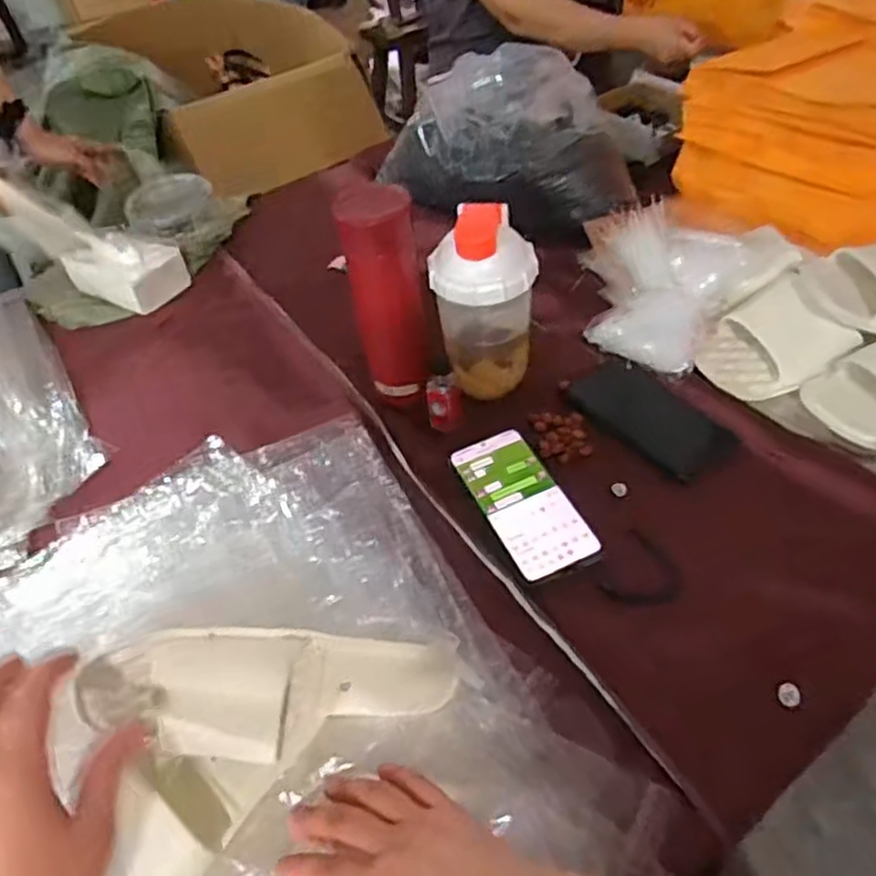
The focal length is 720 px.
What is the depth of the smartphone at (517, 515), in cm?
64.4
